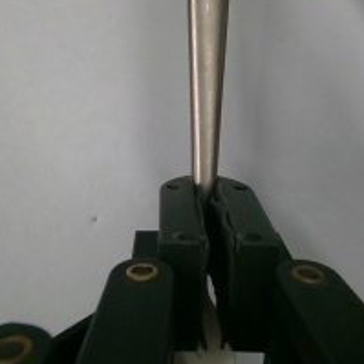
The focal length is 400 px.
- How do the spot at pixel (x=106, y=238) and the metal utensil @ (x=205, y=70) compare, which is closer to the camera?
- the metal utensil @ (x=205, y=70)
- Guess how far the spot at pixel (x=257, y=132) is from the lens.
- 12.8 centimetres
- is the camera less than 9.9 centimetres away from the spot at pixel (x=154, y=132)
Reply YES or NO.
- NO
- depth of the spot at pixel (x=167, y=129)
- 12.7 centimetres
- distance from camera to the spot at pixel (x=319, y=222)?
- 12.7 centimetres
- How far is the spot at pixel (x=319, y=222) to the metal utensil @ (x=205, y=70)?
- 6.9 centimetres
